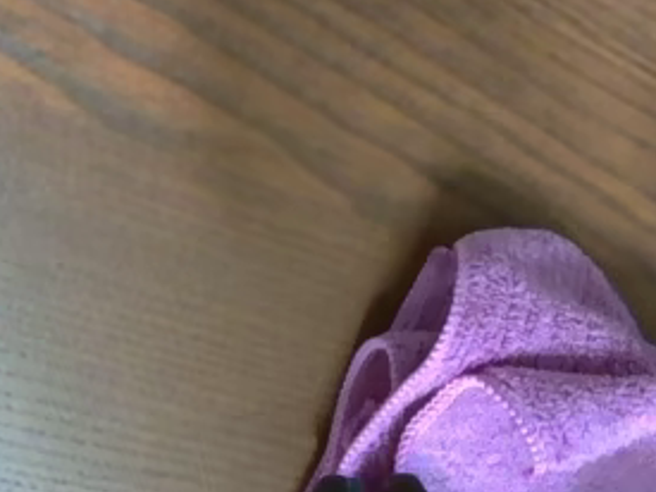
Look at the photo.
1. Estimate how far the spot at [232, 361] lies from the spot at [525, 431] in the physical scene. I need it in millimetres. Tell me briefly.
Just about 93 mm.
2. Estimate how far the spot at [642, 359] lies from the spot at [583, 302] in the physical scene. I need it in millimetres. Tell me briefly.
Just about 24 mm.
3. Estimate how far the spot at [192, 421] lies from the spot at [108, 199] in the physical scene. I need it in millimetres. Tell me briefly.
Just about 74 mm.
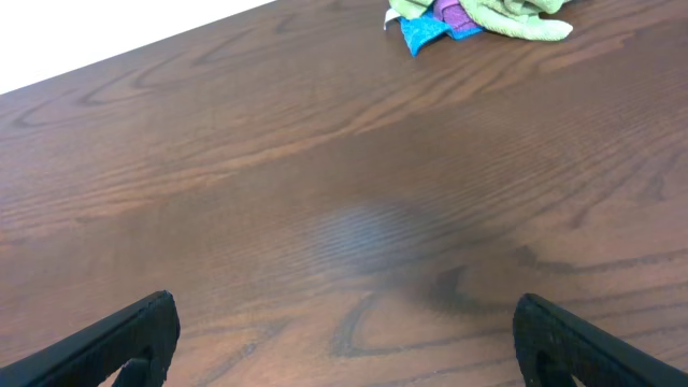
4. Estimate how far the spot at [458, 275] lies from the spot at [506, 105] in the physical scene. I need it in millimetres. Tell me briefly.
Just about 204 mm.
5. Estimate how far the spot at [496, 149] lies from the spot at [17, 33] in the physical scene. I need it in millimetres. Tell me briefly.
Just about 747 mm.
6. Estimate how far the spot at [496, 309] lies from the spot at [235, 16] in the physical scene. I need it in millimetres. Tell me briefly.
Just about 587 mm.
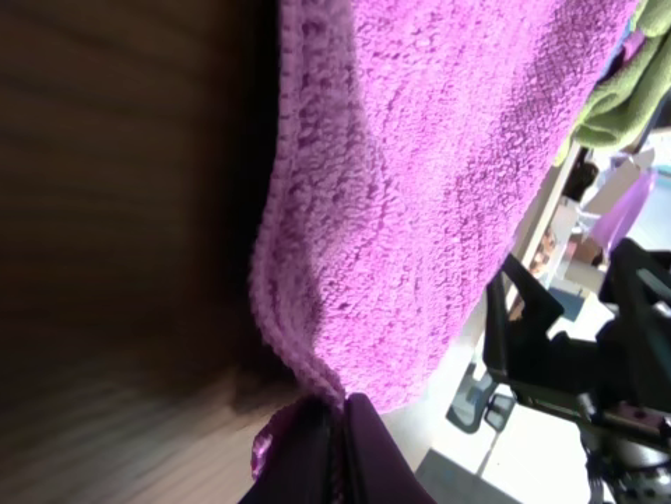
7. Estimate how far the spot at [617, 185] lies from the spot at [243, 170] in the physical scene. I need it in millimetres. Tell me briefly.
Just about 1173 mm.
8. Estimate how far the spot at [621, 228] lies from the spot at [459, 263] in the physical scene. I need it in millimetres. Tell me briefly.
Just about 1586 mm.
9. Estimate how far the spot at [569, 163] lies from the spot at [449, 458] in the physical scene. I need it in millimetres. Tell me briefly.
Just about 2922 mm.
